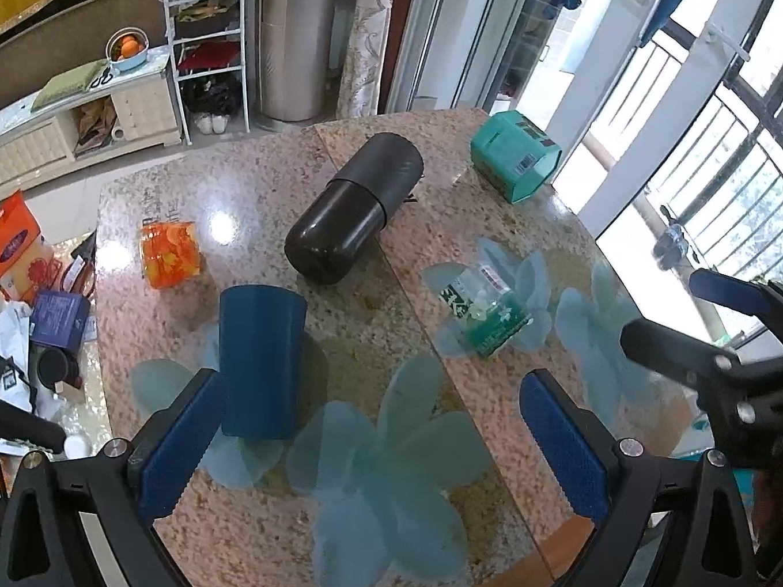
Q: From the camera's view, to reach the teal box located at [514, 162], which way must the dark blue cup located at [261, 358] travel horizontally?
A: Right
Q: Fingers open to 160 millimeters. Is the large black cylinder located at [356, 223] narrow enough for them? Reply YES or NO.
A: YES
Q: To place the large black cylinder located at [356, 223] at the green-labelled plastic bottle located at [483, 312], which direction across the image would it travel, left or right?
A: Right
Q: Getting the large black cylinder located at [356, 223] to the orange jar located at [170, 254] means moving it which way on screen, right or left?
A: Left
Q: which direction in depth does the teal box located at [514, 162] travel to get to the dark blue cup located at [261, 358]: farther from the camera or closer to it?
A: Closer
